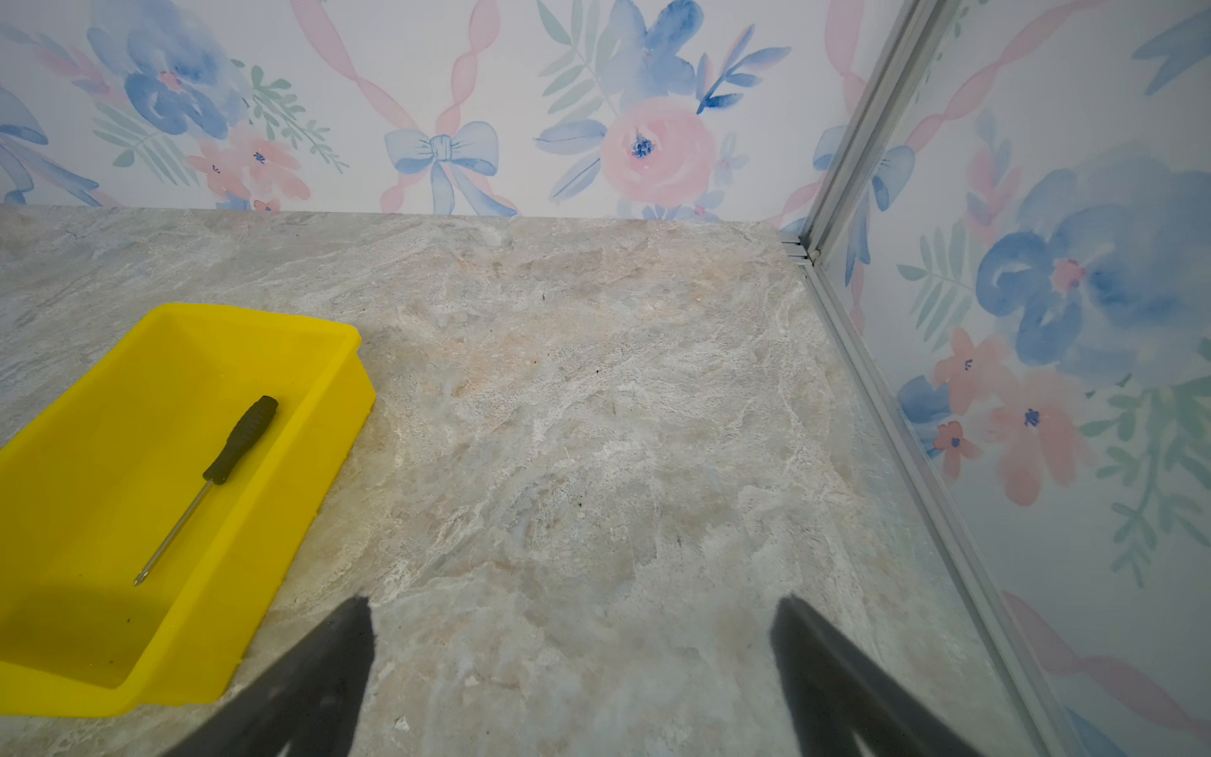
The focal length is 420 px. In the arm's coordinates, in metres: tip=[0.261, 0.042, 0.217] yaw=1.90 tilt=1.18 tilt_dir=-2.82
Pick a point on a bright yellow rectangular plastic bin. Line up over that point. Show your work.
Bright yellow rectangular plastic bin: at (107, 645)
Spot straight below the gripper: (566, 712)
Offset right in the image ≈ -0.289 m
Offset up in the image ≈ 0.032 m
Image right, in the arm's axes = (cos(yaw), sin(yaw)) = (cos(1.90), sin(1.90)) = (-0.323, 0.946)
Image up, in the arm's axes = (-sin(yaw), cos(yaw)) = (-0.946, -0.323)
Move = offset right * image right + offset up * image up = -0.289 * (-0.323, 0.946) + 0.032 * (-0.946, -0.323) = (0.063, -0.284) m
New position = tip + move = (0.261, 0.042) + (0.063, -0.284) = (0.324, -0.242) m
Distance to move = sqrt(0.063^2 + (-0.284)^2) = 0.291 m
Lined up before moving (within 0.02 m)? 0.291 >= 0.02, so no
